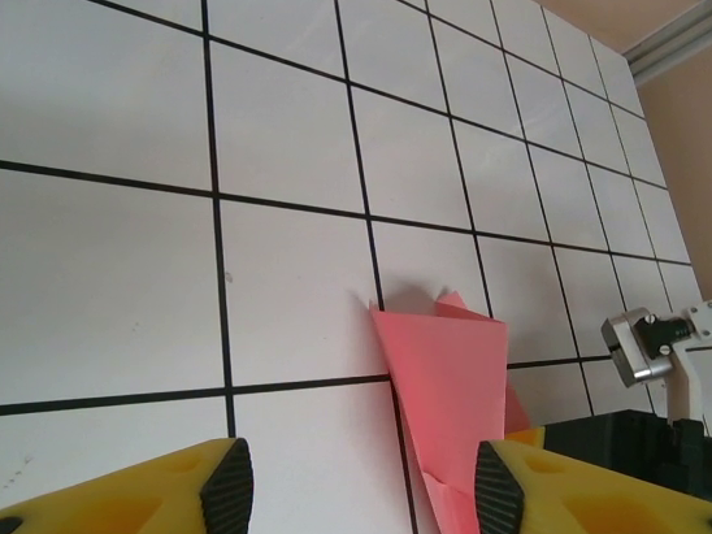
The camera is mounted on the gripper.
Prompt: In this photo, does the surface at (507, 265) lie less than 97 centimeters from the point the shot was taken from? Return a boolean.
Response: True

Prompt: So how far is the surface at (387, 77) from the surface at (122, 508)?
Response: 36.0 centimeters

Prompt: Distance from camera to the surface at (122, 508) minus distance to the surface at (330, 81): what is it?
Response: -27.4 centimeters

